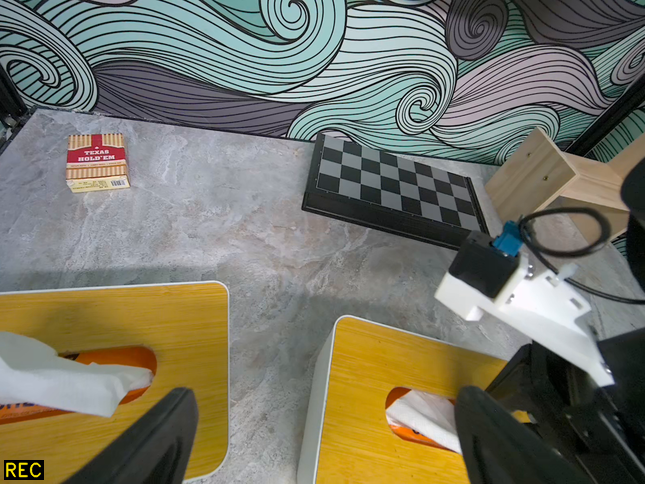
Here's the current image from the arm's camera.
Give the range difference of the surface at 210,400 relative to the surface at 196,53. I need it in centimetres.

-25.2 centimetres.

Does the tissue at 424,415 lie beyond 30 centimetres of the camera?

No.

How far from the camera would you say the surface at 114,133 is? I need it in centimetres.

41.1 centimetres.

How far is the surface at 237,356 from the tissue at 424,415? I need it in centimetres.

19.2 centimetres.

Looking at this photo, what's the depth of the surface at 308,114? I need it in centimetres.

54.5 centimetres.

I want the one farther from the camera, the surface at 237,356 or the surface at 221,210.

The surface at 221,210.

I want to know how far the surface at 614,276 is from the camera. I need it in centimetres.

52.8 centimetres.

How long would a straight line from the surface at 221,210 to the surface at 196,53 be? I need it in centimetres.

25.0 centimetres.

